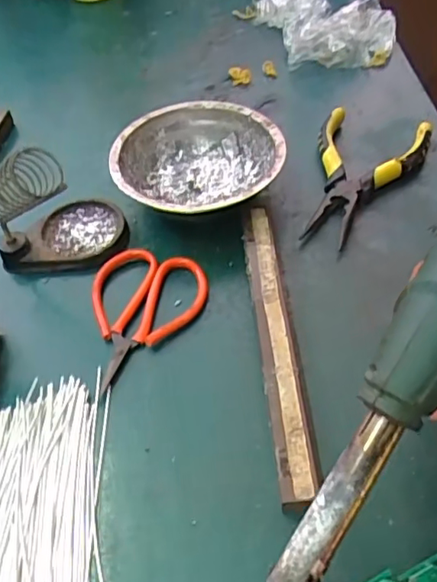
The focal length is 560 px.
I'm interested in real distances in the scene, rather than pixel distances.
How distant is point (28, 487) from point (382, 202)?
313mm

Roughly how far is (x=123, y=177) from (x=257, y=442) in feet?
0.712

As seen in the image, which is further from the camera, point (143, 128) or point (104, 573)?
point (143, 128)

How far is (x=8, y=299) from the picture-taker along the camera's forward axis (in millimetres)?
435

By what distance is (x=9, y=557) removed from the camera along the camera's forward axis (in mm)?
276

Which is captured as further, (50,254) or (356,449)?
(50,254)

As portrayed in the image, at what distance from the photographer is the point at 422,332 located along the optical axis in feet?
0.708

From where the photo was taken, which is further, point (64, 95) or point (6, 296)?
point (64, 95)

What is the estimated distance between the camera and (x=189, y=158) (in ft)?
1.549

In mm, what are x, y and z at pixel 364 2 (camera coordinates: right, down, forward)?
(132, -261, 531)

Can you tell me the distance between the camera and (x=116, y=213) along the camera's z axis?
1.437 feet

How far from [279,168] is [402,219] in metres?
0.098

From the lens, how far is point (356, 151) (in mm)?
472

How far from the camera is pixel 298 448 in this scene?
29.9cm

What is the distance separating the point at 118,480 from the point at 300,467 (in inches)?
3.94

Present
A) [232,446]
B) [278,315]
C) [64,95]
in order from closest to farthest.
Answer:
[232,446] → [278,315] → [64,95]

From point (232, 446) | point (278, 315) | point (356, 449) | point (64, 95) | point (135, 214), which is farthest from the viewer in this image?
point (64, 95)

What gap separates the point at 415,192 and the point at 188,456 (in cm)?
26.5

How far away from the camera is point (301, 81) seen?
53.5 centimetres

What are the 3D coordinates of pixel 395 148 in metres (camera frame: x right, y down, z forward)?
(0.145, -0.117, 0.475)

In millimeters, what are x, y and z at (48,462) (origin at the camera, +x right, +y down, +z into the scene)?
(-96, 97, 311)

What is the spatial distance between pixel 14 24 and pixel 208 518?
1.926 ft

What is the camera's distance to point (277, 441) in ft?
0.997
